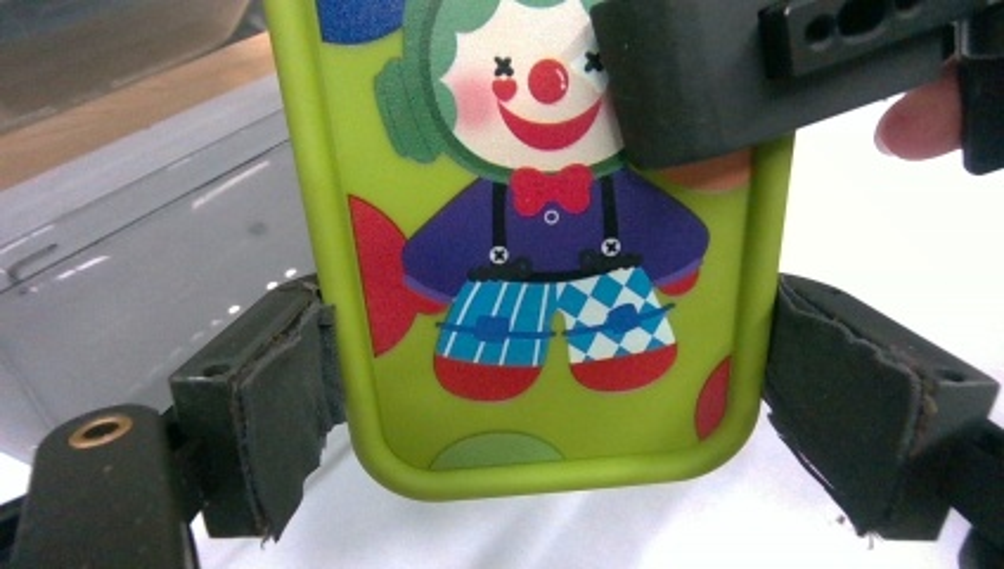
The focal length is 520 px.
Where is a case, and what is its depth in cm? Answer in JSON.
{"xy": [548, 278], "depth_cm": 8.3}
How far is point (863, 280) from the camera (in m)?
0.253
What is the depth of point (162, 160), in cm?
29.2
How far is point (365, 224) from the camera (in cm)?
8.1
